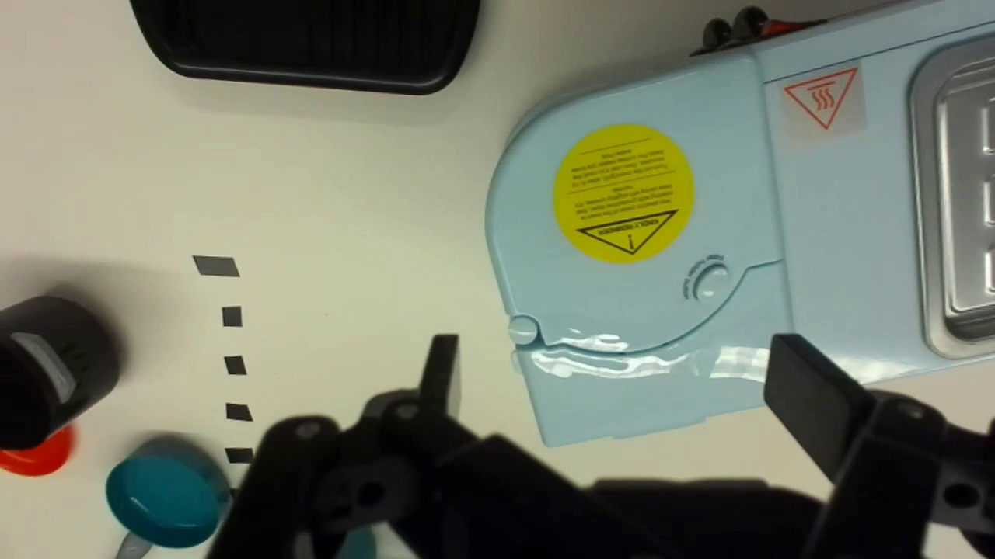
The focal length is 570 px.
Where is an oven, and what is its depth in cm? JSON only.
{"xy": [824, 187], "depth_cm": 26.2}
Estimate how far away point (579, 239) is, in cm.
27.1
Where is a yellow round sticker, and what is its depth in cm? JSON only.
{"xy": [623, 195], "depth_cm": 26.3}
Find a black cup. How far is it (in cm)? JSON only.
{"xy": [55, 373], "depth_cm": 46.2}
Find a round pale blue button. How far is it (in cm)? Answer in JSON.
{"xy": [710, 282], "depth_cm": 27.2}
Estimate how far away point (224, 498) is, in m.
0.58
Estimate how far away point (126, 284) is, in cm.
52.1
